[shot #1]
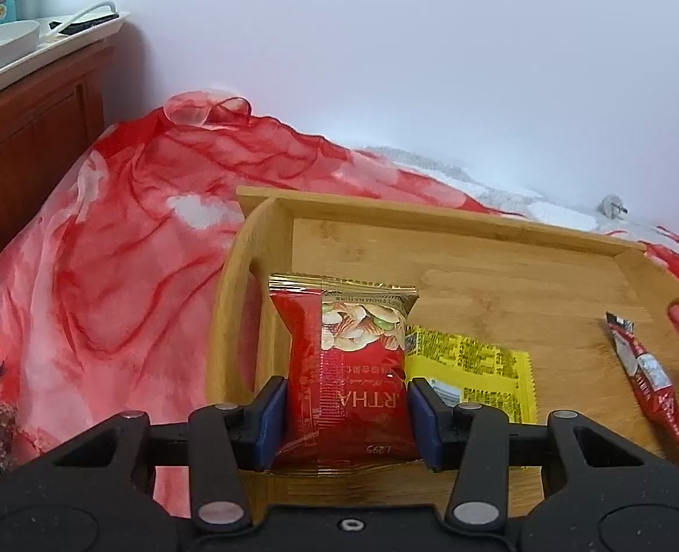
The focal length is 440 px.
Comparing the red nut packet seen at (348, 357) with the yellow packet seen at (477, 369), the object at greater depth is the yellow packet.
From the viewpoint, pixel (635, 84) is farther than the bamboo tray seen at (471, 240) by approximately 3.0 in.
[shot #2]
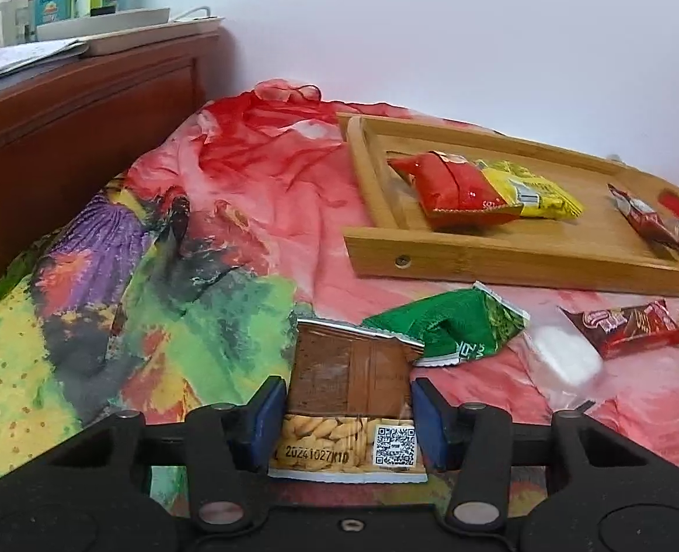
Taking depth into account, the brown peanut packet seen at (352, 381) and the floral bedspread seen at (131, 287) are 4.8 in apart.
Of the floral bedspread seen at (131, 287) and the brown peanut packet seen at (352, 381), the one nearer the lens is the brown peanut packet.
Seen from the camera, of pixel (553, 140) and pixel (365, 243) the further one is pixel (553, 140).
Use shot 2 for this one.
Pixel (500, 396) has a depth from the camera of 6.8 in.
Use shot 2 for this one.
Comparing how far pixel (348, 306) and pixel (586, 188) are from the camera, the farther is pixel (586, 188).
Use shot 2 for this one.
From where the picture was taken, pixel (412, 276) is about 9.0 in away.
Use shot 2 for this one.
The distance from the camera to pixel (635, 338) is 7.5 in.
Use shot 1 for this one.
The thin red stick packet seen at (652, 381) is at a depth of 8.5 in.
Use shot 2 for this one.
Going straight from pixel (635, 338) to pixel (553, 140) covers 20.5 in.
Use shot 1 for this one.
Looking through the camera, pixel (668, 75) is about 15.0 in away.
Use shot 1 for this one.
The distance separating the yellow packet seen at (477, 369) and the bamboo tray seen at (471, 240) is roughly 5.6 in.
